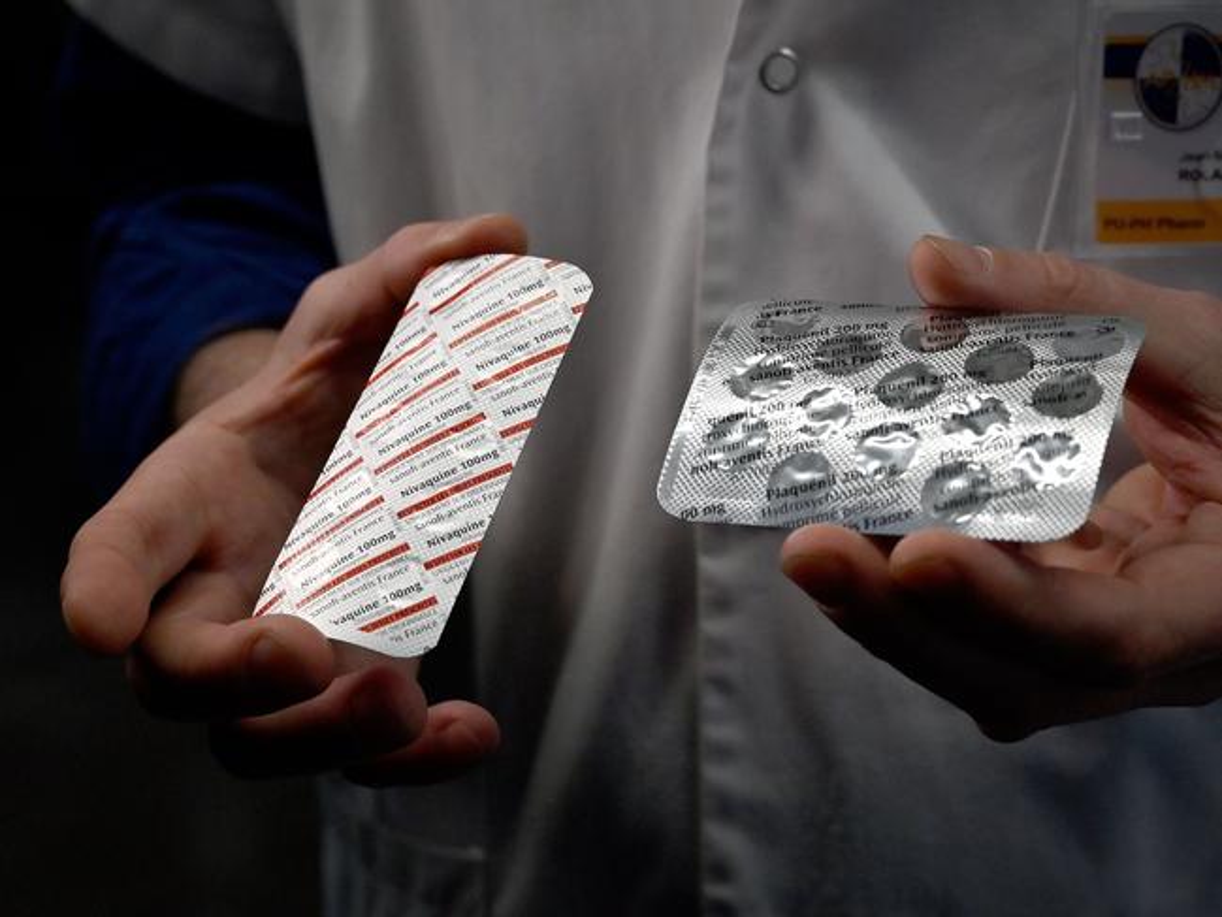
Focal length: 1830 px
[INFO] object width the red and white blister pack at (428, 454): 3.8cm
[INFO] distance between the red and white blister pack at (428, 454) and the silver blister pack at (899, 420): 10.7cm
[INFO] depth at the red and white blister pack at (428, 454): 41.7cm
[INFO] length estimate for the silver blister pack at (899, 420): 9.7cm
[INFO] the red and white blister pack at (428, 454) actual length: 9.8cm
